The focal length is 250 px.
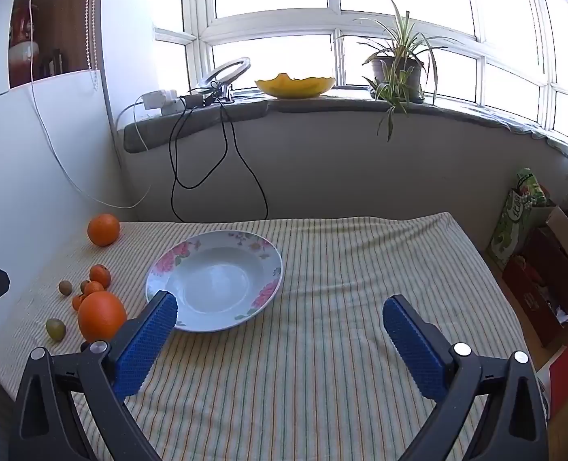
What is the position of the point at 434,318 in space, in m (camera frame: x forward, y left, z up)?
(0.236, -0.173, -0.101)

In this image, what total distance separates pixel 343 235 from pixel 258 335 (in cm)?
20.4

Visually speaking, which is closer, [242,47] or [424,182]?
[424,182]

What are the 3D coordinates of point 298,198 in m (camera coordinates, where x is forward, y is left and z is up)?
(0.611, -0.037, 0.079)

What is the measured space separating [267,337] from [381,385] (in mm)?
127

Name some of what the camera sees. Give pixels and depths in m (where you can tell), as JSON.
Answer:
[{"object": "bag", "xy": [520, 220]}, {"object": "plate", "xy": [269, 252], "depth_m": 0.319}, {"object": "yellow bowl", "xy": [295, 86], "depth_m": 0.467}]

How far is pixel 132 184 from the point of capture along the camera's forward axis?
62.1 centimetres

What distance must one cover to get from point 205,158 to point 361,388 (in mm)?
558

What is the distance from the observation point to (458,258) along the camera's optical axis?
299 mm

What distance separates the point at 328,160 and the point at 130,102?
612mm

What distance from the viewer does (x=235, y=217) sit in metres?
0.651

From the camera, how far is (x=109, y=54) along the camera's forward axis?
1.422 ft

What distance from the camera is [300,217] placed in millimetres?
640

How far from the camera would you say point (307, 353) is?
0.225 metres

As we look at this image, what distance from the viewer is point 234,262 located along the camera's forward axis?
336 mm

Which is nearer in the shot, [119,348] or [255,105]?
[119,348]

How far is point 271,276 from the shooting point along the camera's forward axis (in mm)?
286

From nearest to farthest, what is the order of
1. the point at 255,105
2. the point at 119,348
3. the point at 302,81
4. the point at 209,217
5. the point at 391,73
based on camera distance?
the point at 119,348
the point at 391,73
the point at 302,81
the point at 255,105
the point at 209,217
